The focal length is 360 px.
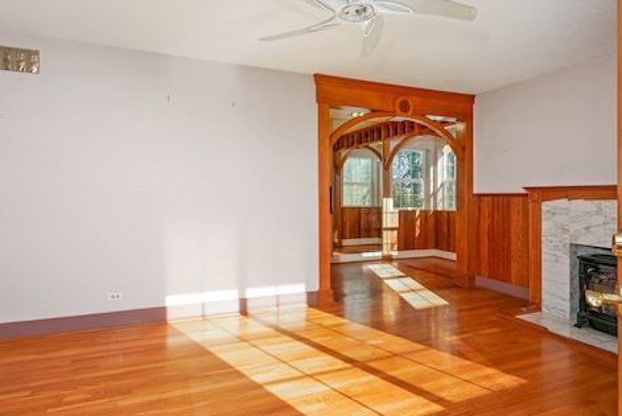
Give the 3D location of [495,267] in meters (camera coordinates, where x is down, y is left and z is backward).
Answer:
(0.86, -2.69, -5.42)

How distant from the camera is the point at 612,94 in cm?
406

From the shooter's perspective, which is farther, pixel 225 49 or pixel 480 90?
pixel 480 90

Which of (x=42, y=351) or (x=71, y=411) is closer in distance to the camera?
(x=71, y=411)

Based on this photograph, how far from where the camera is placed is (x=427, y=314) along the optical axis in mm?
4235

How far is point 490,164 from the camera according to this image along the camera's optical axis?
5.51 meters

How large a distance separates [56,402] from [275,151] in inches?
123

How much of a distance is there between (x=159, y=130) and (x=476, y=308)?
4.29m

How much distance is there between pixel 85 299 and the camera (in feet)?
11.6

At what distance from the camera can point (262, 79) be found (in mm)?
4279

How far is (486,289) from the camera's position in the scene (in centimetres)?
547

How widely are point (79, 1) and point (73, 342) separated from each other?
9.73 feet

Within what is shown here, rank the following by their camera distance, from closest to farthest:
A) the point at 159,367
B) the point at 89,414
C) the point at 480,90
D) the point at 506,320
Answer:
1. the point at 89,414
2. the point at 159,367
3. the point at 506,320
4. the point at 480,90

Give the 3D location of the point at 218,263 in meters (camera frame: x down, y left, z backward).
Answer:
(0.64, 1.08, -4.10)

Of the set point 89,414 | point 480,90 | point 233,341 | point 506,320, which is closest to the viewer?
point 89,414

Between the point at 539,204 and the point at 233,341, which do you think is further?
the point at 539,204

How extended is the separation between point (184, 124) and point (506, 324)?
4.12 metres

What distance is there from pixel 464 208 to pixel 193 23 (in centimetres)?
465

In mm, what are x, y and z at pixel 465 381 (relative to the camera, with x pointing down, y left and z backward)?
(1249, -1108, -2680)

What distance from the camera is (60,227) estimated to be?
11.3 ft

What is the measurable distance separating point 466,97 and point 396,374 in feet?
14.6

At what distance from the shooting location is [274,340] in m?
3.38

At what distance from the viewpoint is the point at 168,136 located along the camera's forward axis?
12.6ft
